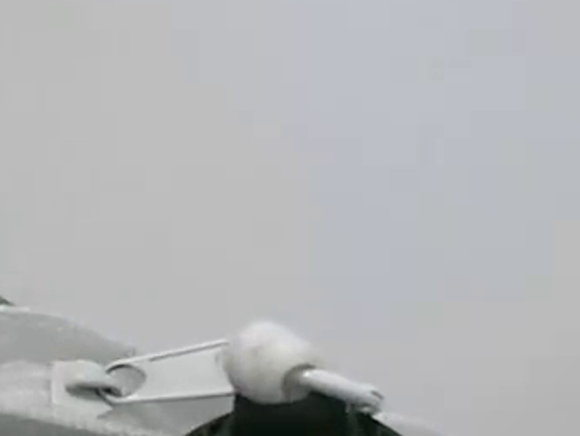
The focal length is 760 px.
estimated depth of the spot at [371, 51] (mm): 457
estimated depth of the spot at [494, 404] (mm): 426
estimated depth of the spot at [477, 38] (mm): 442
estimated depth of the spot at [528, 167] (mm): 427
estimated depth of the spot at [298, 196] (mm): 456
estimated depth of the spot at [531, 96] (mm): 429
